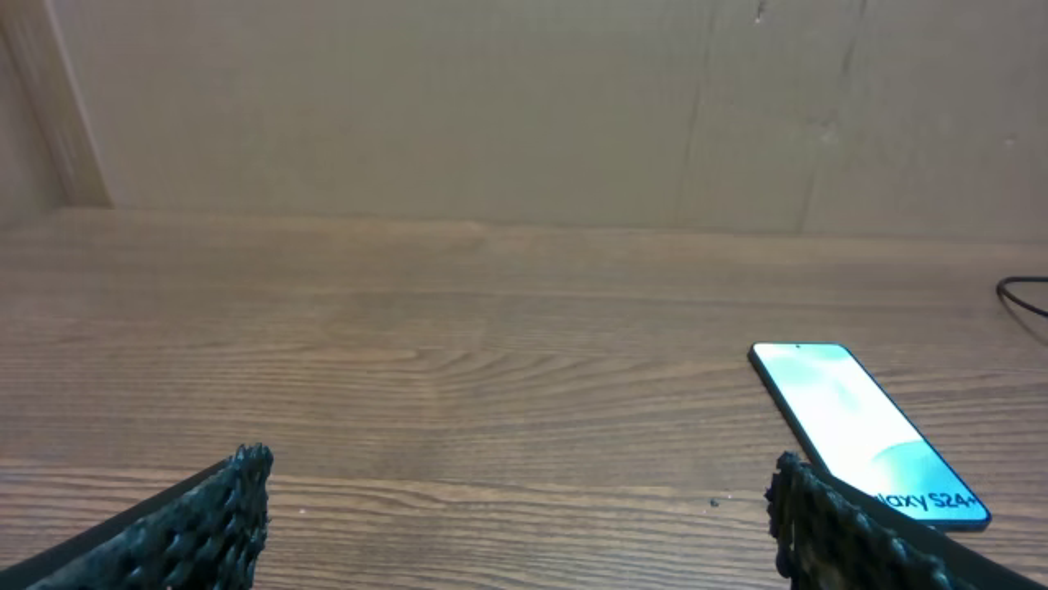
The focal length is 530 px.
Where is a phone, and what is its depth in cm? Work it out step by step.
Location: (857, 433)
Endpoints: (776, 342), (939, 528)
Apparent size = sqrt((939 - 776)^2 + (528 - 342)^2) = 247 px
True size: about 15.6 cm
Distance from the camera = focal length * true size / apparent size = 530 * 15.6 / 247 = 33.5 cm
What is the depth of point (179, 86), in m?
0.557
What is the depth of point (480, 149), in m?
0.584
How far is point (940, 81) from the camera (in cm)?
54.0
